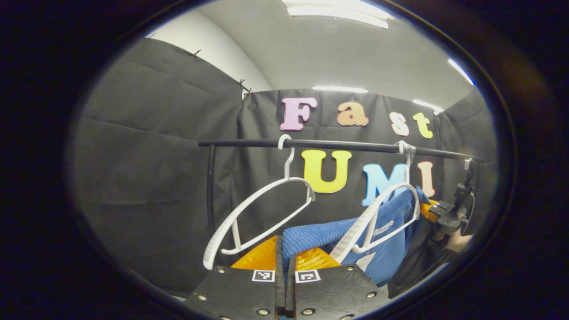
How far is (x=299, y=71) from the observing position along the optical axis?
2.13 meters

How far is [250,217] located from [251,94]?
117.3 cm

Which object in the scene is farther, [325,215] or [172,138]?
[325,215]

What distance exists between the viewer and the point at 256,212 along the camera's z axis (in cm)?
83.4

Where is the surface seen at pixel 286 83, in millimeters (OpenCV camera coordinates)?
(56, -1915, 2580)

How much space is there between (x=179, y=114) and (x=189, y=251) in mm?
886

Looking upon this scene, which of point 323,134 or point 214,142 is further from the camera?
point 323,134

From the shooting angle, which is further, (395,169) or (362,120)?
(362,120)

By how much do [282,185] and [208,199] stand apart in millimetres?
584

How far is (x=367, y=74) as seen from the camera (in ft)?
6.02

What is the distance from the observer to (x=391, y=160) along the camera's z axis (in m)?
0.78

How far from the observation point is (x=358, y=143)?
0.759ft

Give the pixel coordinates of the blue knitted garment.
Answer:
(310,238)

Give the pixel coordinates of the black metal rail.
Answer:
[338, 145]

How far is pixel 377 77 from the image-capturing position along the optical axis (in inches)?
71.38

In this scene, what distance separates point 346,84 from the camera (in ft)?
7.77

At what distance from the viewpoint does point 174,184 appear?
55.8 cm

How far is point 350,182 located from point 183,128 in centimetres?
107.8

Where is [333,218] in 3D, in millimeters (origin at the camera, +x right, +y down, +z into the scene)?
(301, 387, 778)
